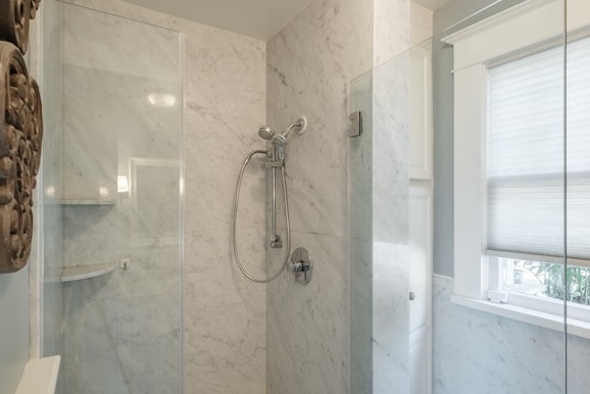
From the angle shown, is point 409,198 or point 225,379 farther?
point 225,379

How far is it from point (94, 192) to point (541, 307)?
176 cm

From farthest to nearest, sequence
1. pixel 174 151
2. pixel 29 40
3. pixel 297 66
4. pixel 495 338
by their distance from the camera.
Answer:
pixel 297 66, pixel 174 151, pixel 495 338, pixel 29 40

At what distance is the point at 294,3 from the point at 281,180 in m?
0.96

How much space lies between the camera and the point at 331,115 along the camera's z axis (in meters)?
1.43

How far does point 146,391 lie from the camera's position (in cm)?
136

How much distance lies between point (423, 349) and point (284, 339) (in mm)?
843

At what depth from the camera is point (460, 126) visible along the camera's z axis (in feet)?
3.89

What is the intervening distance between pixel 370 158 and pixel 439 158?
276mm

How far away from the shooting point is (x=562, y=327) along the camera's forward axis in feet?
3.18

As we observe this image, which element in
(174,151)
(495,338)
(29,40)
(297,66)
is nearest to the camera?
(29,40)

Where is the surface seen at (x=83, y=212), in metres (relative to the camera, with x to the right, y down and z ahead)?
(-0.89, 0.07, 1.23)

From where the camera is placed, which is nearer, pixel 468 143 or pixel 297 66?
pixel 468 143

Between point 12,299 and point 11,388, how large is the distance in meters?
0.18

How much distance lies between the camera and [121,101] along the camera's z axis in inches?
50.7

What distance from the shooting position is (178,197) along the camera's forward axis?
1409mm

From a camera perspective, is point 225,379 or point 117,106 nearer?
point 117,106

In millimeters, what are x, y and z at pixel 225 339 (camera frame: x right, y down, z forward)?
(-441, 904, 1833)

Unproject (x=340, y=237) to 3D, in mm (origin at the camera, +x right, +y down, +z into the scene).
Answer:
(217, 193, 1382)

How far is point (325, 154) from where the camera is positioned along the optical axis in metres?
1.47

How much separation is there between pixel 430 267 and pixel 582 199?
672mm

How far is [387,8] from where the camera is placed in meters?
1.25

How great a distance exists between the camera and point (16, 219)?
559mm
